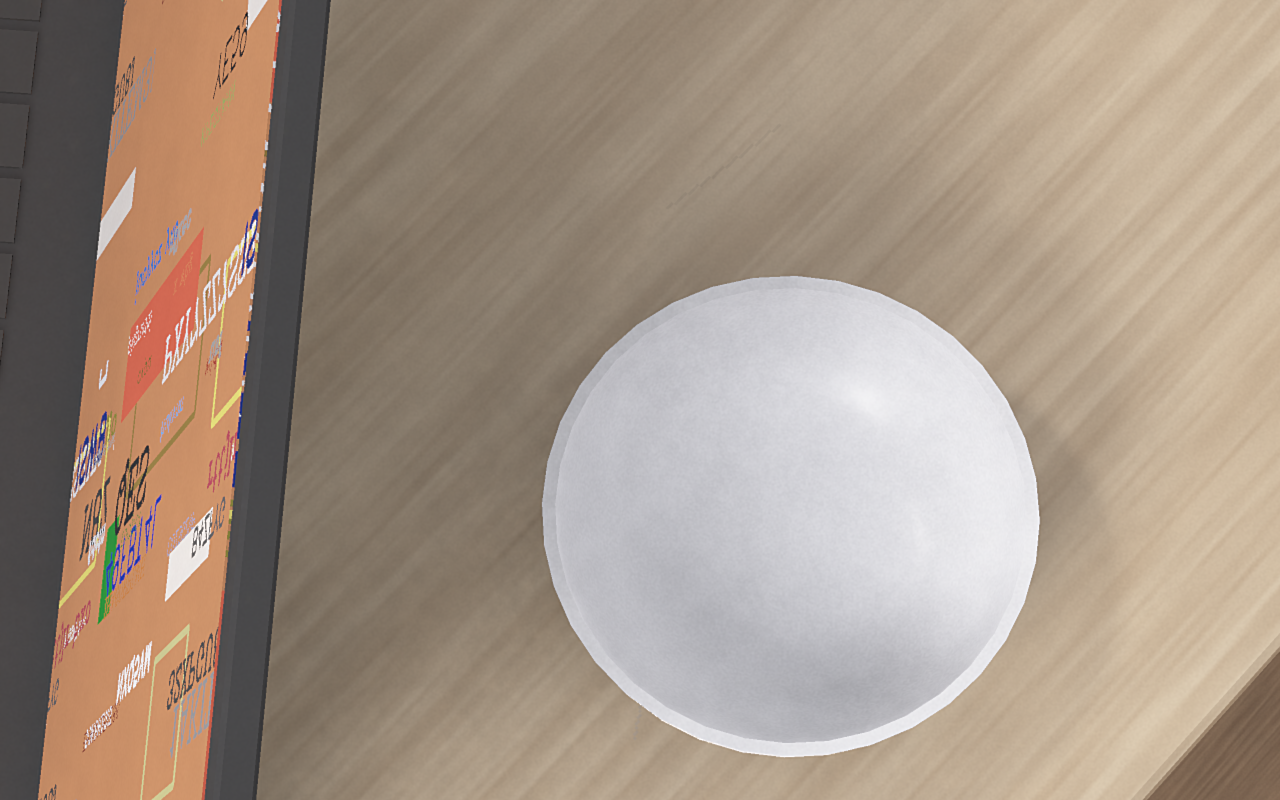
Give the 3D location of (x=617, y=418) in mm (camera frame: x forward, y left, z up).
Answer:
(990, 5, -4)

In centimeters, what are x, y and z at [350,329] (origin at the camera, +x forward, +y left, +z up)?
(101.4, 7.0, 1.7)

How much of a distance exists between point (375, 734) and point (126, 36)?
0.176 m

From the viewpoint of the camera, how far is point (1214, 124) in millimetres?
1034

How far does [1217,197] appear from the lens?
1.029 meters

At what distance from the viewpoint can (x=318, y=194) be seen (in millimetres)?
1024

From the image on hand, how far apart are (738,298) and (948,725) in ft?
0.367

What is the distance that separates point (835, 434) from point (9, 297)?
0.199 metres

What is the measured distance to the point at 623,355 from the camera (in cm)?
97.9

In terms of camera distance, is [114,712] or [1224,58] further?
[1224,58]

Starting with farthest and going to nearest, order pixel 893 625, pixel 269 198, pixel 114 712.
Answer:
pixel 893 625 → pixel 114 712 → pixel 269 198

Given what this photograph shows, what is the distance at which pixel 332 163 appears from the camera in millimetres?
1027

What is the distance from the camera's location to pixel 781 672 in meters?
0.988

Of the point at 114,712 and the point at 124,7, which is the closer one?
the point at 114,712

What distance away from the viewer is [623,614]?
0.983 meters

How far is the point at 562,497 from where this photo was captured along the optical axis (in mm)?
975

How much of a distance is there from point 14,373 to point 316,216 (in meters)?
0.084

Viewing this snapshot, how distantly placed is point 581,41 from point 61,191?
0.436 feet

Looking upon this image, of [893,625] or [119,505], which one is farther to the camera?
[893,625]

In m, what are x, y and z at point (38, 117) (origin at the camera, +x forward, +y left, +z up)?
(1.014, 0.145, 0.068)

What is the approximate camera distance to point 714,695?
3.211 feet

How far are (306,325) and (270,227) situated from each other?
0.715ft

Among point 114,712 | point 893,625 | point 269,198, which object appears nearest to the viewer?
point 269,198
